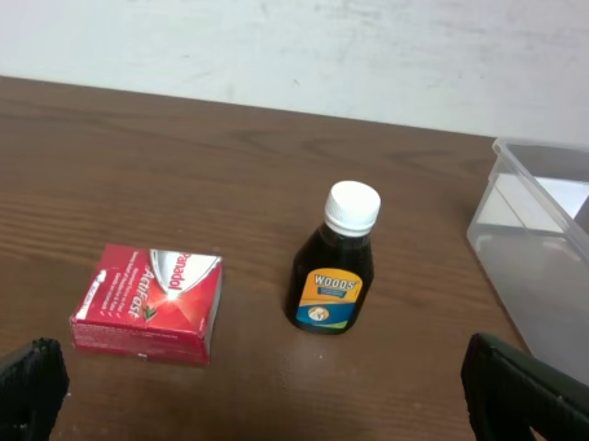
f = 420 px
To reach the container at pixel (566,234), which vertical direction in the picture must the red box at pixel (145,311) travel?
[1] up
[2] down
1
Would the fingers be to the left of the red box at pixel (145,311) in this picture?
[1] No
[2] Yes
1
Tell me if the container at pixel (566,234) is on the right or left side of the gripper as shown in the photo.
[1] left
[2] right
2
